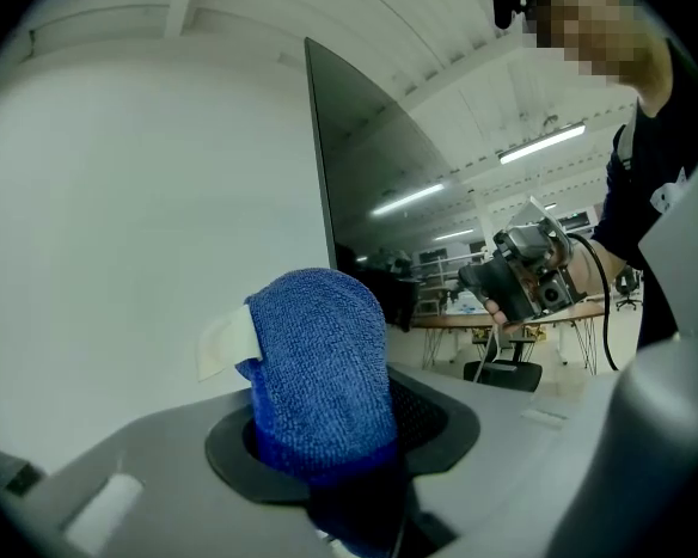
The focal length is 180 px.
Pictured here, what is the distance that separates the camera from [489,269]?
0.674ft

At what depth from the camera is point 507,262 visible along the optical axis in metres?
0.21

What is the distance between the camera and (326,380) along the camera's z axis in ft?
0.20

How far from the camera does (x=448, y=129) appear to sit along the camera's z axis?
155.6 cm

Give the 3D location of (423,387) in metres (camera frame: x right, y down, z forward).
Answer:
(0.033, 0.047, 0.068)

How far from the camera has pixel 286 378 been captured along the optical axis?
0.201 ft

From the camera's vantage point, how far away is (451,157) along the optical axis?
6.745ft

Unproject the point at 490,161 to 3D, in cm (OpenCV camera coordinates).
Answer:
(208.0, -170.3, 197.4)

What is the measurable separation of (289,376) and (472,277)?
0.23 metres

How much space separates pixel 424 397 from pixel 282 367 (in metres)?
0.06

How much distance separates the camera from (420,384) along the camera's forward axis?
0.234 ft

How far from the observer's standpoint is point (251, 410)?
0.06 metres

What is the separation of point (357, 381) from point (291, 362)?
27 millimetres

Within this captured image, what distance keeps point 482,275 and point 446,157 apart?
109.16 inches

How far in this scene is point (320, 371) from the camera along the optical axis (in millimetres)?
63

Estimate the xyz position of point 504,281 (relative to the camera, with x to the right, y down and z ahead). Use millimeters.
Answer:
(199, 3, 191)
